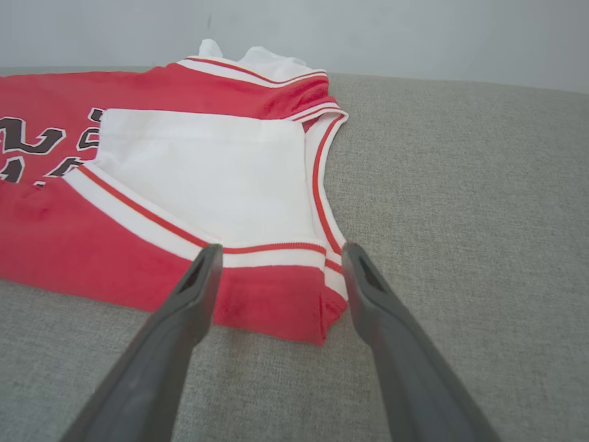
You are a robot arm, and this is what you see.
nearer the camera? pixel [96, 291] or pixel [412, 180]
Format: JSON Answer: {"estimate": "pixel [96, 291]"}
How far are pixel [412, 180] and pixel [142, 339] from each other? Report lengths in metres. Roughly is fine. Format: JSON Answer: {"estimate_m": 0.17}
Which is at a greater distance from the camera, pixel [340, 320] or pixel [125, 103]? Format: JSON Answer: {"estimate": "pixel [125, 103]"}
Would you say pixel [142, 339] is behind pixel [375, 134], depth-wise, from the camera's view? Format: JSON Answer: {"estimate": false}
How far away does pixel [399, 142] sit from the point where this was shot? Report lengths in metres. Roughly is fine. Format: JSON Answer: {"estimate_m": 0.21}
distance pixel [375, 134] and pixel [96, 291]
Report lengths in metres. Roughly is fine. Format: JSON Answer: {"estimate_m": 0.20}
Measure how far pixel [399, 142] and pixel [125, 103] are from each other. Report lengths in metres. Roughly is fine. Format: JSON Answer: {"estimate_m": 0.22}
